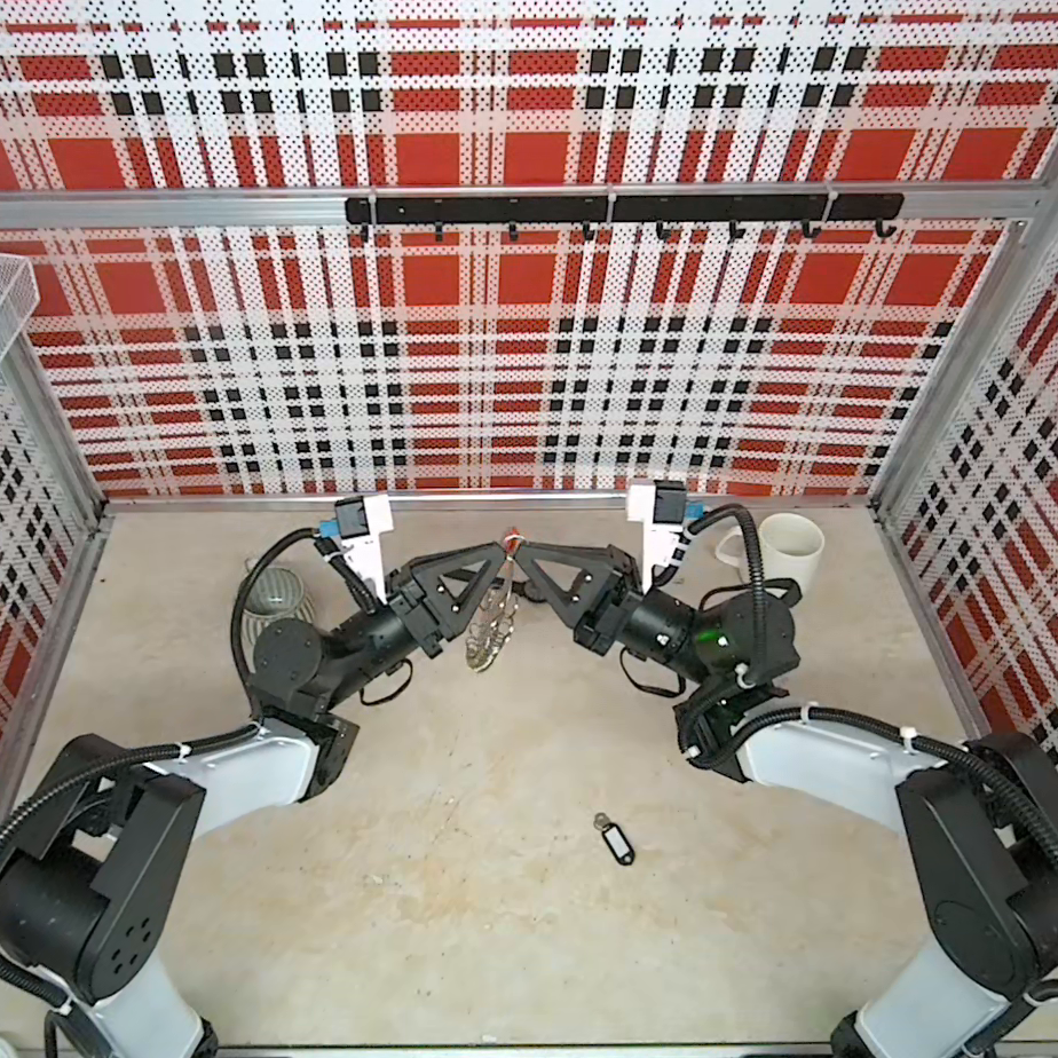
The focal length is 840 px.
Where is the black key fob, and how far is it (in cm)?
(612, 834), 90.9 cm
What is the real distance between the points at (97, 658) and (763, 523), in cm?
88.4
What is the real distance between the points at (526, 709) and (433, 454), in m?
0.438
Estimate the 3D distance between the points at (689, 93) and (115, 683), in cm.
93.6
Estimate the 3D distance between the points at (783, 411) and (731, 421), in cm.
7.1
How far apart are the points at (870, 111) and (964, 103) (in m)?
0.093
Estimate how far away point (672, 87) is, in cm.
85.1
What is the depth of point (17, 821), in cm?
46.1
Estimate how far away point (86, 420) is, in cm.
118.0
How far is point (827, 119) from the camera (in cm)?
87.4
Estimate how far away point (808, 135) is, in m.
0.886
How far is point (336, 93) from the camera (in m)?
0.851
